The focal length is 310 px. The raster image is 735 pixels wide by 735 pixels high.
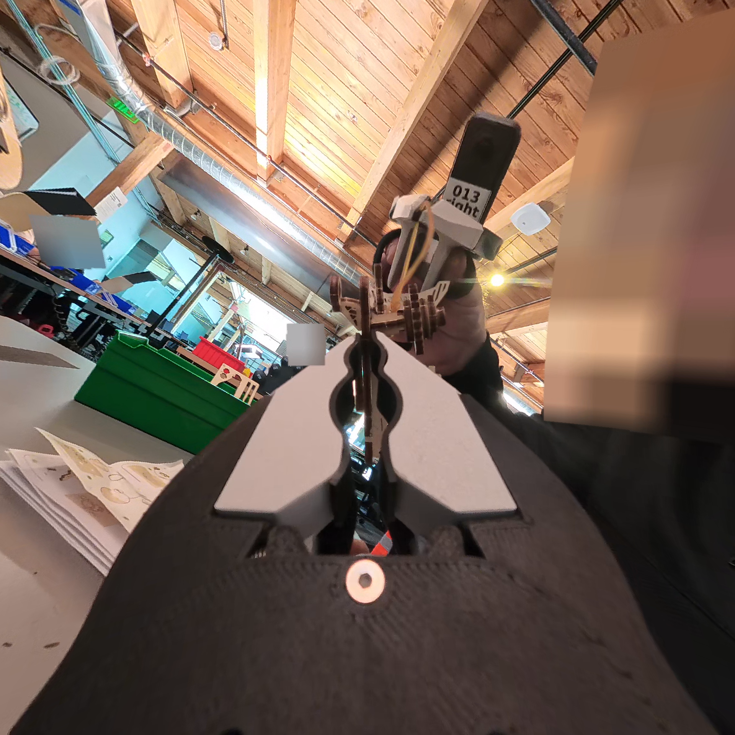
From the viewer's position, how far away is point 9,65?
4667 mm

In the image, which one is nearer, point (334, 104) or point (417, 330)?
point (417, 330)

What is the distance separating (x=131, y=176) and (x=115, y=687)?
16.753 feet

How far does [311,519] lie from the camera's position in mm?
69

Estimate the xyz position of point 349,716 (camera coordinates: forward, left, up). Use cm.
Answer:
(3.7, 0.2, -4.2)

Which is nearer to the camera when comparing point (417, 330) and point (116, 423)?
point (417, 330)

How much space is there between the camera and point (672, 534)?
0.25 m

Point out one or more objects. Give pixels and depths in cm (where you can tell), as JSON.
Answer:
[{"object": "wooden model", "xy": [381, 314], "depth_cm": 14.8}, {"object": "green bin", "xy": [159, 386], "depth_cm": 42.8}, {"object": "yellow rubber band", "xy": [414, 254]}, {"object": "instruction sheets", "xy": [91, 489], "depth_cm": 20.5}]

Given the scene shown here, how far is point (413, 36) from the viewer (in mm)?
2216

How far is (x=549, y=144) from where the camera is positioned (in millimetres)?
2383

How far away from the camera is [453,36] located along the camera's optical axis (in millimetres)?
1797

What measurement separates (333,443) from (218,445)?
0.03m

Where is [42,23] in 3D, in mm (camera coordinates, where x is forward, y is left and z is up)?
(3398, 3580, 3786)

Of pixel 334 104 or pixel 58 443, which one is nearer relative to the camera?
pixel 58 443

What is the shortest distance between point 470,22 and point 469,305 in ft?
8.00

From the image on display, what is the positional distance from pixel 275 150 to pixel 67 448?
441.7 cm

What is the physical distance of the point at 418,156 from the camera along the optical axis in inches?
118.38

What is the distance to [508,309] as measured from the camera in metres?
4.24
